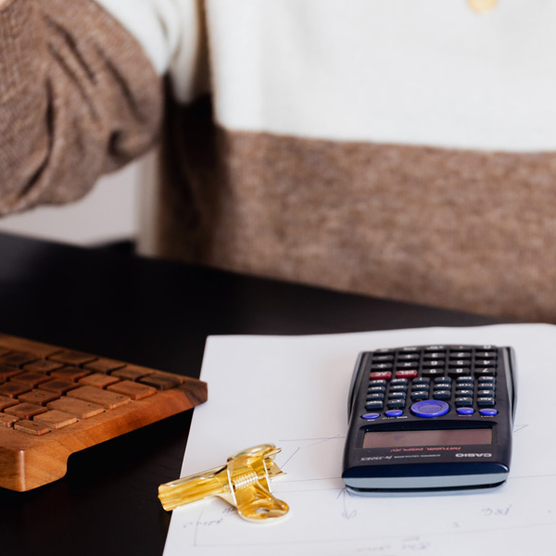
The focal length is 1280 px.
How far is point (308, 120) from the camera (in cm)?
96.1
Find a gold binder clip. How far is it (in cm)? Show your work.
Position in the image: (233, 486)
Opposite edges: (160, 491), (283, 473)
Size in the image = √((283 − 160)² + (491 − 473)²) = 124 px
Actual size ≈ 5.5 cm
Depth = focal length × actual size ÷ size in the image = 1280 × 5.5 ÷ 124 = 56.8 cm
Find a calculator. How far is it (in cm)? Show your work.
Position in the image: (430, 420)
Opposite edges: (345, 456), (515, 385)
Size in the image = √((515 − 345)² + (456 − 385)²) = 184 px
Actual size ≈ 8.7 cm
Depth = focal length × actual size ÷ size in the image = 1280 × 8.7 ÷ 184 = 60.5 cm
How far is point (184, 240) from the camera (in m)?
1.087
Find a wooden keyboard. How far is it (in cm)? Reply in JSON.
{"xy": [25, 400], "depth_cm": 62.5}
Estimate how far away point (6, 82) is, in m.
0.821
